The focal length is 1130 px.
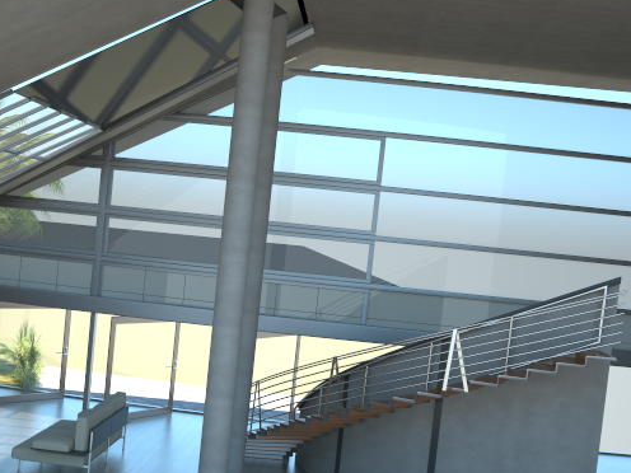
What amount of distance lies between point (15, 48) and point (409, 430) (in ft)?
24.9

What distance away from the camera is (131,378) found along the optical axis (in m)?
20.9

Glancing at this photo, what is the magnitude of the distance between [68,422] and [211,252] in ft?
14.3

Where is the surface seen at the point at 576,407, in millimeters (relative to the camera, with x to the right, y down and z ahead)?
(3516, 2310, 15324)

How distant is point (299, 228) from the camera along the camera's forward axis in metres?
20.5

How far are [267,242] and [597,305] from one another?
702 centimetres

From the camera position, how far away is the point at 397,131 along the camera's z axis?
20.6 m

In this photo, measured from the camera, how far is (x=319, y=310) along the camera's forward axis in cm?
2052

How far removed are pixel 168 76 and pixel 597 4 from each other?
633 centimetres

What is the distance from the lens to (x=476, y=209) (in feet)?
67.9

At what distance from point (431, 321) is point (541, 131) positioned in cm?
394

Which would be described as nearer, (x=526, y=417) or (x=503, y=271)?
(x=526, y=417)

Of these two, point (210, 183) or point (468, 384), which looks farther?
point (210, 183)

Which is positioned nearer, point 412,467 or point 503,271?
point 412,467

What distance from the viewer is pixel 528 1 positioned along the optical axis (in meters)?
15.3

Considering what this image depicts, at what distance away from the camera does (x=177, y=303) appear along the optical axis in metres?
20.6

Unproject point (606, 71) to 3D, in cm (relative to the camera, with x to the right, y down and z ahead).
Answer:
(503, -284, 2022)

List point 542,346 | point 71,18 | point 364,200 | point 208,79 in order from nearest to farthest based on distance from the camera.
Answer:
point 71,18
point 542,346
point 208,79
point 364,200

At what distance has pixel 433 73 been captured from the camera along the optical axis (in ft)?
72.6

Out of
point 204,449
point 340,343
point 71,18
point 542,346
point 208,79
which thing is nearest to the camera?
point 71,18

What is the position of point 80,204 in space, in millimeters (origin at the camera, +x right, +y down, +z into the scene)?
(-4365, -607, 20851)

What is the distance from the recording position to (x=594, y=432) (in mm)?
15309

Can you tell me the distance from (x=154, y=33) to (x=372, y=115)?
6.79m
